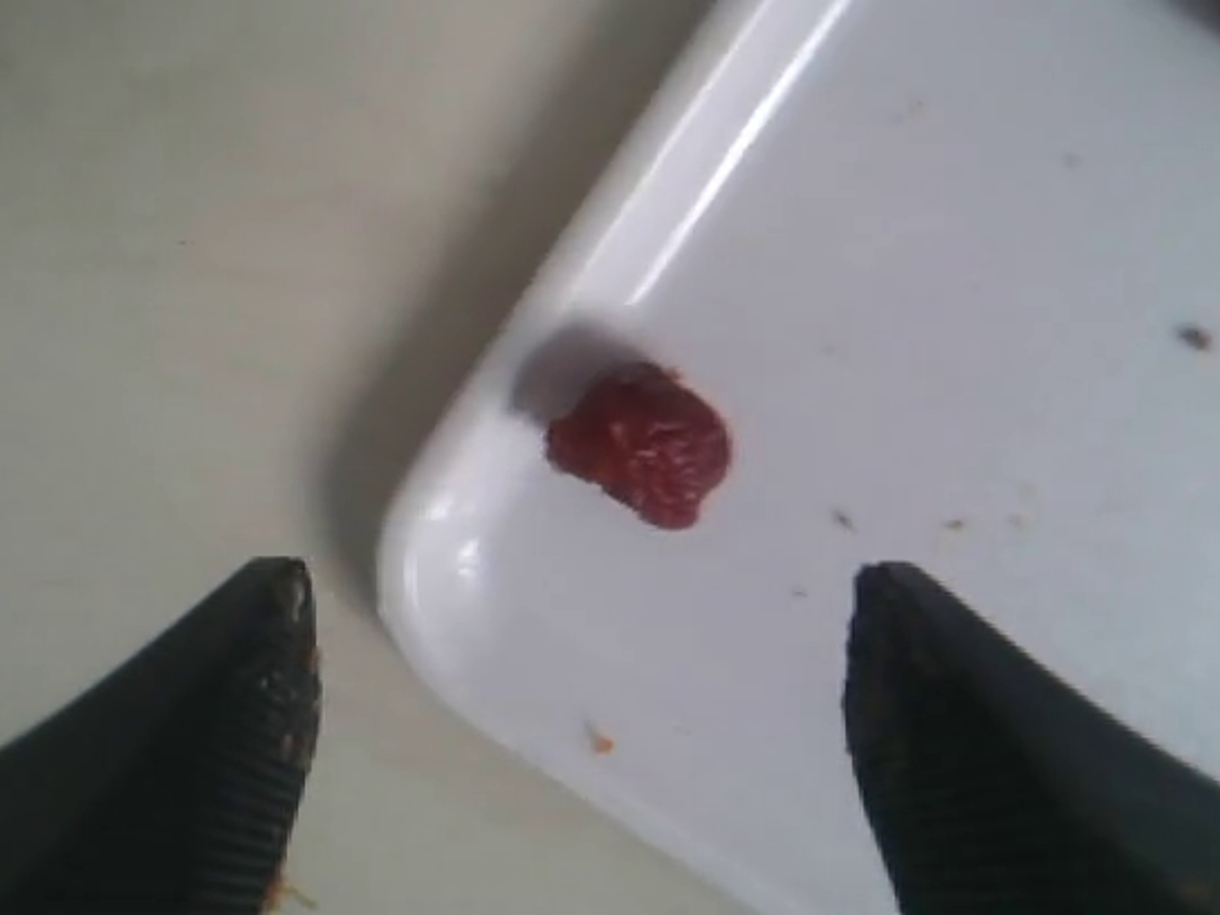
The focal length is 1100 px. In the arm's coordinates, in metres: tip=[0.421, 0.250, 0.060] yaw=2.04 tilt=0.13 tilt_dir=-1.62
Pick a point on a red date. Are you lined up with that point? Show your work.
Red date: at (638, 440)
Where the gripper would land: (613, 432)
Gap right in the picture ≈ 0.004 m
Gap up in the picture ≈ -0.001 m
Picture right, in the arm's axes = (cos(yaw), sin(yaw)) = (cos(2.04), sin(2.04)) = (-0.452, 0.892)
Picture up, in the arm's axes = (-sin(yaw), cos(yaw)) = (-0.892, -0.452)
Move = gap right * picture right + gap up * picture up = 0.004 * (-0.452, 0.892) + (-0.001) * (-0.892, -0.452) = (-0.001, 0.004) m
Goal = tip + move = (0.421, 0.250) + (-0.001, 0.004) = (0.420, 0.254) m
Distance to move = sqrt((-0.001)^2 + 0.004^2) = 0.004 m
Lined up (within 0.02 m)? 0.004 < 0.02, so yes
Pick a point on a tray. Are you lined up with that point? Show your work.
Tray: at (987, 288)
Where the gripper would land: (613, 432)
Gap right in the picture ≈ 0.060 m
Gap up in the picture ≈ 0.021 m
Picture right, in the arm's axes = (cos(yaw), sin(yaw)) = (cos(2.04), sin(2.04)) = (-0.452, 0.892)
Picture up, in the arm's axes = (-sin(yaw), cos(yaw)) = (-0.892, -0.452)
Move = gap right * picture right + gap up * picture up = 0.060 * (-0.452, 0.892) + 0.021 * (-0.892, -0.452) = (-0.046, 0.044) m
Goal = tip + move = (0.421, 0.250) + (-0.046, 0.044) = (0.375, 0.294) m
Distance to move = sqrt((-0.046)^2 + 0.044^2) = 0.064 m
Lined up (within 0.02 m)? 0.064 >= 0.02, so no
